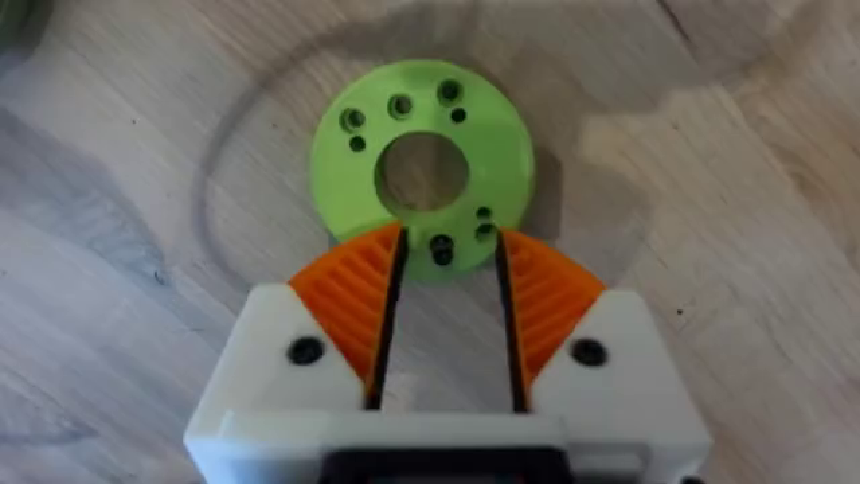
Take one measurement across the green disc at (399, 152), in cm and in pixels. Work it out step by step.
True span ≈ 8.9 cm
Endpoints: (325, 113), (522, 217)
Apparent span = sqrt((522 - 325)^2 + (217 - 113)^2) = 223 px
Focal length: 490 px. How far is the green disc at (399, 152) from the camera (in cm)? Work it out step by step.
Distance = focal length * true span / apparent span = 490 * 8.9 / 223 = 19.6 cm
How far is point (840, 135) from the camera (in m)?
0.20
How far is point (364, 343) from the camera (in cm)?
15.4
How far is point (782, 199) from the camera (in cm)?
21.1
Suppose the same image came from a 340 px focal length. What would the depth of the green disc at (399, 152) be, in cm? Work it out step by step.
Distance = focal length * true span / apparent span = 340 * 8.9 / 223 = 13.6 cm
